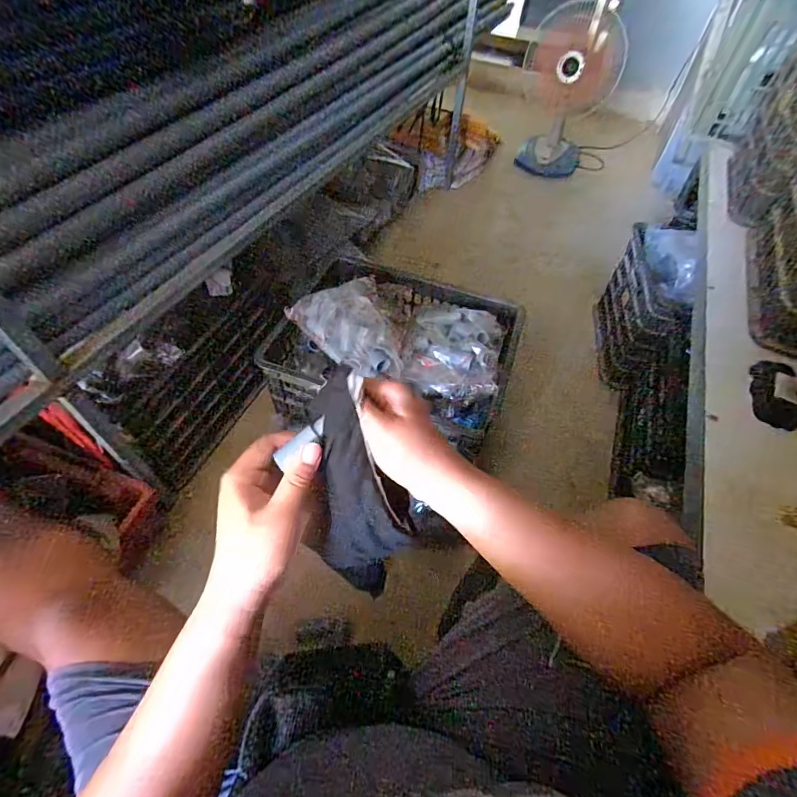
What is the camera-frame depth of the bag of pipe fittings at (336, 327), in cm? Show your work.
Opposite edges: (288, 319), (390, 319)
Real size parallel to the image plane ≈ 19.6 cm
Size in the image = 390 - 288 = 102 px
Focal length ≈ 430 px
Depth = focal length * real size / size in the image = 430 * 19.6 / 102 = 82.6 cm
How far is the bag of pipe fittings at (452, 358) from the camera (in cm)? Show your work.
Opposite edges: (401, 352), (500, 352)
Real size parallel to the image plane ≈ 20.2 cm
Size in the image = 500 - 401 = 99 px
Depth = focal length * real size / size in the image = 430 * 20.2 / 99 = 87.7 cm
